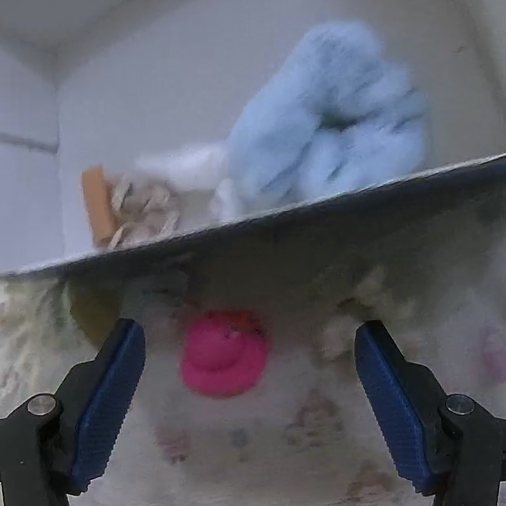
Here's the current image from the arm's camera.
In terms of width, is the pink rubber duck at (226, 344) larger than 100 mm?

No.

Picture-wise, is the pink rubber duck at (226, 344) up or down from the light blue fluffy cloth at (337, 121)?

down

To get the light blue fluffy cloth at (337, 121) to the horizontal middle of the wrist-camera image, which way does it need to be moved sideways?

left

